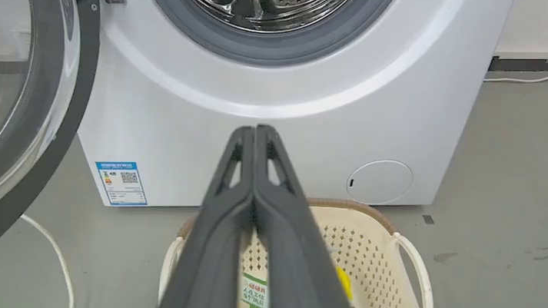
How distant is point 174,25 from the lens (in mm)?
486

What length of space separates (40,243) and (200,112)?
39.3 centimetres

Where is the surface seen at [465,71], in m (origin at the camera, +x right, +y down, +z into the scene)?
(0.266, -0.114, 0.518)

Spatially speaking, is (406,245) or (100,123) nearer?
(406,245)

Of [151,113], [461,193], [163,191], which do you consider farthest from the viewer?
[461,193]

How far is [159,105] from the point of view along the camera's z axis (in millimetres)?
544

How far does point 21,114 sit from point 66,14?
0.409ft

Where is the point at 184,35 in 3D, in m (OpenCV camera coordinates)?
(-0.122, -0.161, 0.496)

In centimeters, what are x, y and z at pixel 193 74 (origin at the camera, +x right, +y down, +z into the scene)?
(-11.7, -11.4, 53.2)

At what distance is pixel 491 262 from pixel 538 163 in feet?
1.069

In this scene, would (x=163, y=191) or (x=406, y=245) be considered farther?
(x=163, y=191)

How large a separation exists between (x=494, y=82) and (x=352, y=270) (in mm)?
814

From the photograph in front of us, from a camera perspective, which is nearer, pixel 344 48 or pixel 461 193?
pixel 344 48

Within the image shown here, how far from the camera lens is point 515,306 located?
0.605 metres

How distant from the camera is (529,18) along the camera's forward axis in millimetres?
1027

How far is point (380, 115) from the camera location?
566mm

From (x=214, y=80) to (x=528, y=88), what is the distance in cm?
97.8

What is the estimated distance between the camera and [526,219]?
2.391ft

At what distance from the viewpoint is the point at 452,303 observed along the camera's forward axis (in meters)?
0.608

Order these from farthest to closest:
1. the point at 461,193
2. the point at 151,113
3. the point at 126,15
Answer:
1. the point at 461,193
2. the point at 151,113
3. the point at 126,15

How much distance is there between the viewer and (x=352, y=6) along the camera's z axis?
0.483 m

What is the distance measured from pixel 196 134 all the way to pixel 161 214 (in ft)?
0.710

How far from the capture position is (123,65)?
1.636 feet
